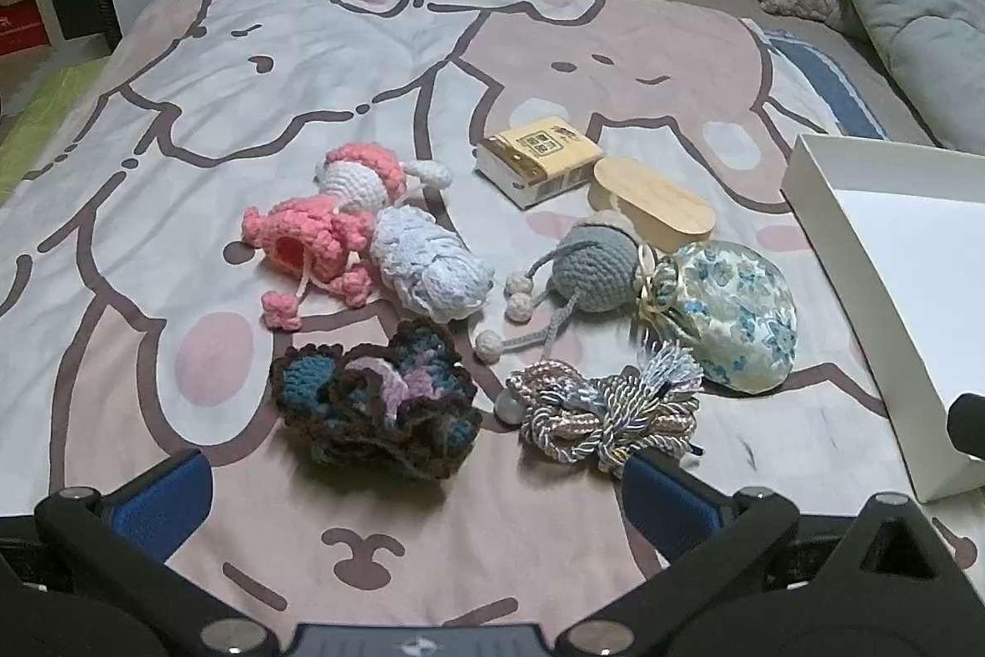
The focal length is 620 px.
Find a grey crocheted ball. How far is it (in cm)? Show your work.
Location: (601, 271)
Endpoints: (590, 312), (596, 224)
Apparent size = sqrt((596 - 590)**2 + (312 - 224)**2) = 88 px
Real size ~ 4.8 cm
Distance from the camera = focal length * real size / apparent size = 620 * 4.8 / 88 = 33.8 cm
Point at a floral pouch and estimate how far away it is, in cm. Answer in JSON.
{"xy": [717, 298], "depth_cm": 30.7}
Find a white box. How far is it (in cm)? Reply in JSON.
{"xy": [920, 263], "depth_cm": 35.2}
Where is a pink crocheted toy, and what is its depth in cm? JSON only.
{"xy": [314, 238], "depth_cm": 32.8}
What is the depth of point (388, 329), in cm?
33.5
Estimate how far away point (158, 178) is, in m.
0.421
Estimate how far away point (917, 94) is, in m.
0.506
